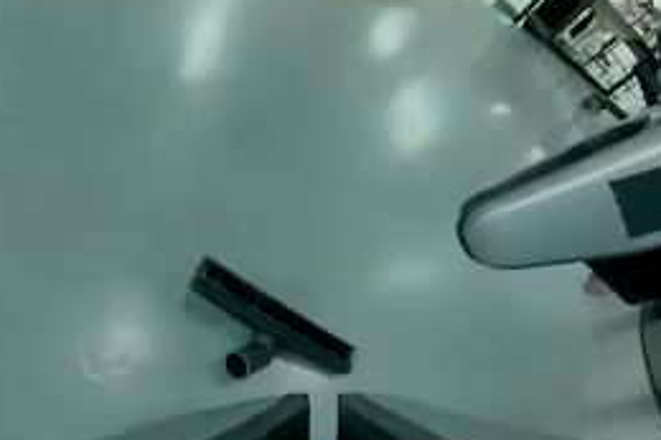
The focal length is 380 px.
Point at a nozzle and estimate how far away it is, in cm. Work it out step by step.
Position in the image: (273, 316)
Edges: (236, 378), (283, 302)
Size in pixels = √((283 − 236)² + (378 − 302)²) = 89 px
Physical size ≈ 11.5 cm
Distance = focal length × physical size / size in pixels = 380 × 11.5 / 89 = 49.1 cm
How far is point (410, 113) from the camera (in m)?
0.975
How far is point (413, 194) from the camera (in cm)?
80.8
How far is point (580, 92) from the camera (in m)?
2.226
